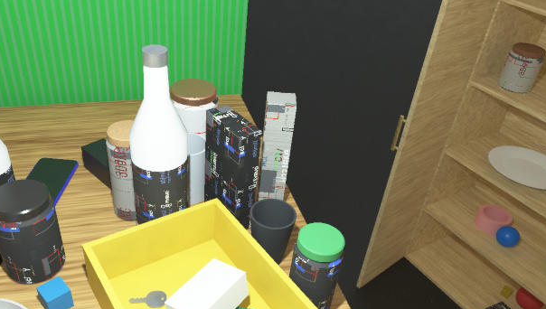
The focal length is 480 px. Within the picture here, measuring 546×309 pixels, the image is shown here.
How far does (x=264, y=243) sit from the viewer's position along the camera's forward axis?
26.25 inches

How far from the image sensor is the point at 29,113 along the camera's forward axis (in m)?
0.990

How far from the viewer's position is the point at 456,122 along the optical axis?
1.490 m

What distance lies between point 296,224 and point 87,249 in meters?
0.336

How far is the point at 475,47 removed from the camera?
4.399 ft

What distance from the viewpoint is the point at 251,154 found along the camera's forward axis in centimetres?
68.0

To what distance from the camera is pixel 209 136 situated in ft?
2.355

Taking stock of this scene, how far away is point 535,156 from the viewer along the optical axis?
153.3 cm

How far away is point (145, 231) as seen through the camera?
0.639 metres

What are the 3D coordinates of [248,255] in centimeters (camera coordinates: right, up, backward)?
(-3.4, -13.7, -64.8)

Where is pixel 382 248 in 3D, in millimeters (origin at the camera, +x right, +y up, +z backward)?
(363, -312, -1612)

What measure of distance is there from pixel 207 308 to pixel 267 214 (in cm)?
20.0

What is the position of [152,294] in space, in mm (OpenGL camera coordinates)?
(-162, -188, -628)

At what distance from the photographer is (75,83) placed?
104.4 cm
